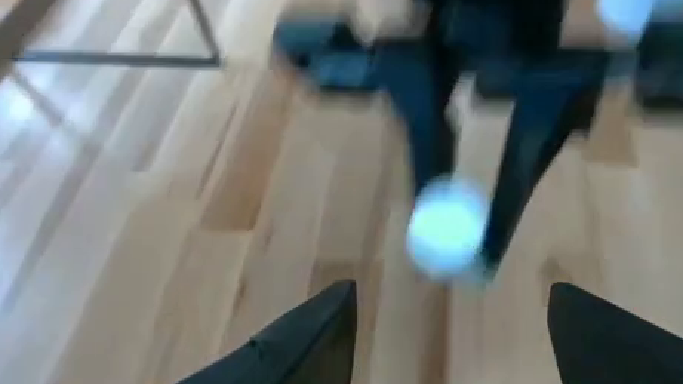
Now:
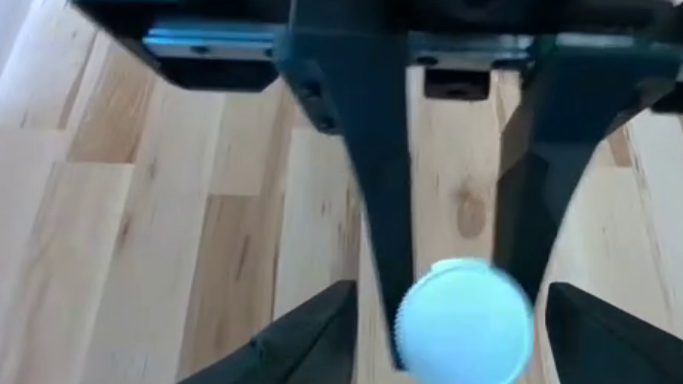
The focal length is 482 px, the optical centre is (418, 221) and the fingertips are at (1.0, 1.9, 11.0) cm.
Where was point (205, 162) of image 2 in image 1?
[314, 227]
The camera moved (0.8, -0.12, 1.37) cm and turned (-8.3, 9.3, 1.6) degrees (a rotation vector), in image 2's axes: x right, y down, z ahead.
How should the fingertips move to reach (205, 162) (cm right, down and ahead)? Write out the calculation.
In image 1: (314, 227)
Lens distortion: small, but the parallax is too slight for a reliable depth
Estimated depth ~ 28.5 cm
Right of the camera = (x - centre x) * depth / focal length = (205 - 418) * 28.5 / 482 = -12.6 cm
Down from the camera = (y - centre y) * depth / focal length = (162 - 221) * 28.5 / 482 = -3.5 cm
Offset = (right, down, depth) - fingertips = (-12.6, -3.5, 28.5) - (1.0, 1.9, 11.0) = (-13.6, -5.4, 17.5) cm
Between the fingers? no
